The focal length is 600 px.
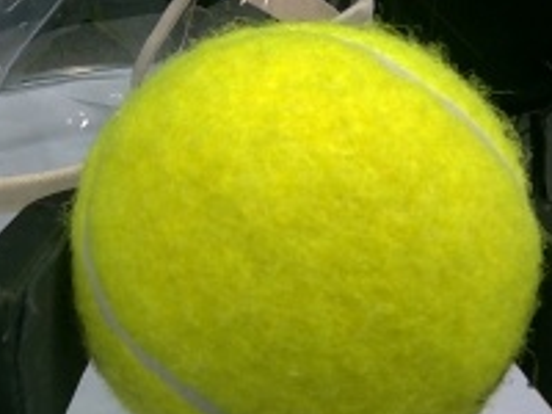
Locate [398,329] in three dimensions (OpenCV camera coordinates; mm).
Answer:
(13, 13, 66)

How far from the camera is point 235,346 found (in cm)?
6.6

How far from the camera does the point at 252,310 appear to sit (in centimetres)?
6.5

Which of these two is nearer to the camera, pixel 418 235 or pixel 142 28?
pixel 418 235

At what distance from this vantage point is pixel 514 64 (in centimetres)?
156.5

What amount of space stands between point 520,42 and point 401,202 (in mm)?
1615

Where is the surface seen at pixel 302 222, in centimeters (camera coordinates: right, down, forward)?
(0.3, 0.2, 6.3)

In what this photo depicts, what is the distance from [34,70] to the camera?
366mm

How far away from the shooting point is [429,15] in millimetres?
1537

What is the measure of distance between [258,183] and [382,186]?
0.013m

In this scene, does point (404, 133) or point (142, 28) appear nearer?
point (404, 133)

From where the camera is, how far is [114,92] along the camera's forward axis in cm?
42.8

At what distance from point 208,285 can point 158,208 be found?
0.034ft

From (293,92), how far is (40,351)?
43 mm

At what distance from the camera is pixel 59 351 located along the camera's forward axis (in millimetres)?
77

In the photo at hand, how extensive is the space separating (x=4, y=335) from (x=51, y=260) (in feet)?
0.041

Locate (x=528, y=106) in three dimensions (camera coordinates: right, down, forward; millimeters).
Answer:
(669, -269, 1626)

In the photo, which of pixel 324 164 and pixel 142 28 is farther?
pixel 142 28

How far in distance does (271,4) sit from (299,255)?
33.2 centimetres

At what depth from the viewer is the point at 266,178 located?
0.208ft

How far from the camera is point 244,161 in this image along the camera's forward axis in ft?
0.210
